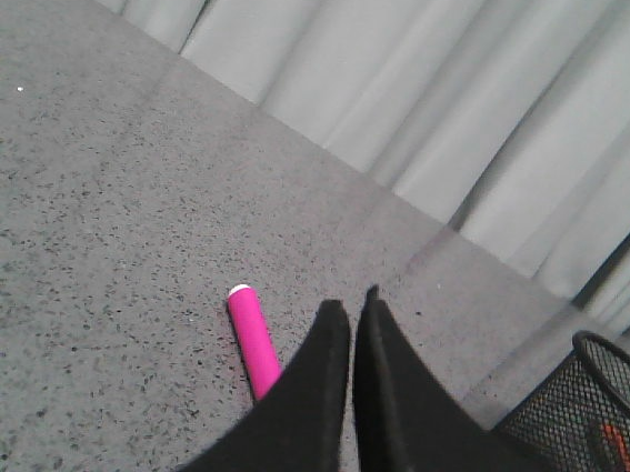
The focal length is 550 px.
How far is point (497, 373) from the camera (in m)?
0.452
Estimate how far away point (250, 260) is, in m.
0.360
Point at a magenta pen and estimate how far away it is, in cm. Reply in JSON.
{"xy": [242, 302], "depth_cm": 29.8}
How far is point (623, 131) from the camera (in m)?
0.674
